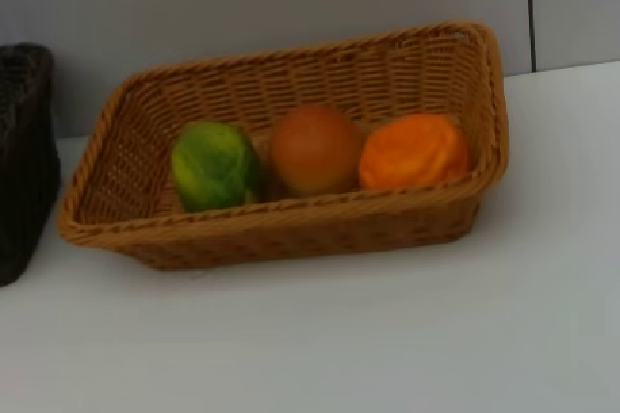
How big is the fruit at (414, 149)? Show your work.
Actual size ≈ 7.0 cm
Endpoints: (361, 156), (467, 144)
Size in pixels = √((467 − 361)² + (156 − 144)²) = 107 px
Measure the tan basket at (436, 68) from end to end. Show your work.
Actual size ≈ 28.6 cm
Endpoints: (74, 180), (506, 124)
Size in pixels = √((506 − 74)² + (180 − 124)²) = 436 px
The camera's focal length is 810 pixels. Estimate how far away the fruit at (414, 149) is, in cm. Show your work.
Depth = focal length × actual size / size in pixels = 810 × 7.0 / 107 = 53.0 cm
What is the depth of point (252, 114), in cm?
65.0
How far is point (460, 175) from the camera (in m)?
0.49
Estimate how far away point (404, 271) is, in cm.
53.3
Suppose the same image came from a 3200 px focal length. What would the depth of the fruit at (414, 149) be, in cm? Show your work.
Depth = focal length × actual size / size in pixels = 3200 × 7.0 / 107 = 209.3 cm
